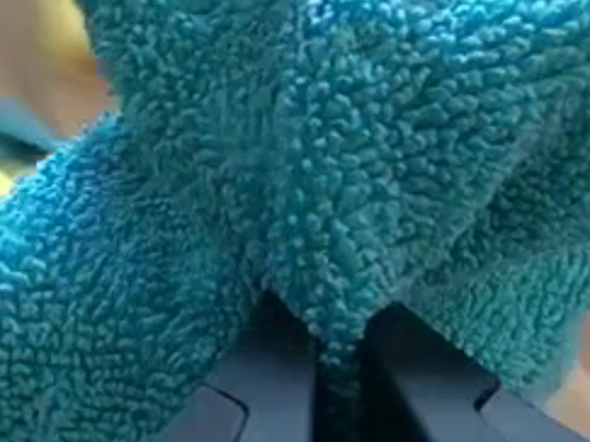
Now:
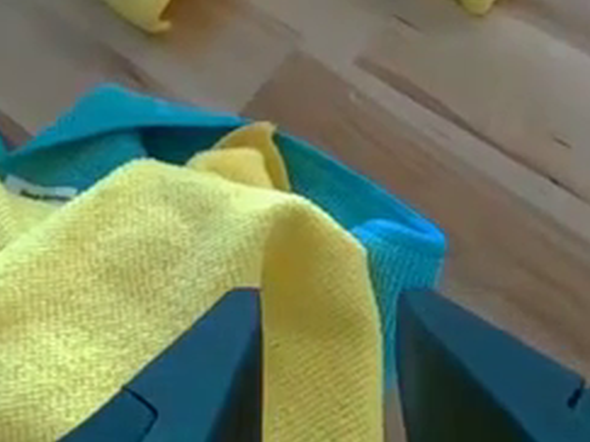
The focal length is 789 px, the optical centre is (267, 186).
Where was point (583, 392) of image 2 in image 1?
on the gripper
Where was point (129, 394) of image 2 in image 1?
on the gripper
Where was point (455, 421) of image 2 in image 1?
on the gripper
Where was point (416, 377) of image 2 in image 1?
on the gripper
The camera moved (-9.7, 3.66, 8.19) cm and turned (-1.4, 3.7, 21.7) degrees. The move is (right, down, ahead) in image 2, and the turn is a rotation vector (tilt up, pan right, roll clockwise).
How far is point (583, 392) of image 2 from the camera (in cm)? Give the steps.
Same point in image 1: it moves with the camera, so can't triangulate
Depth by eye ~ 7.5 cm
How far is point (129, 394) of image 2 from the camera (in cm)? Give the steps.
Same point in image 1: it moves with the camera, so can't triangulate
Depth by eye ~ 7.3 cm
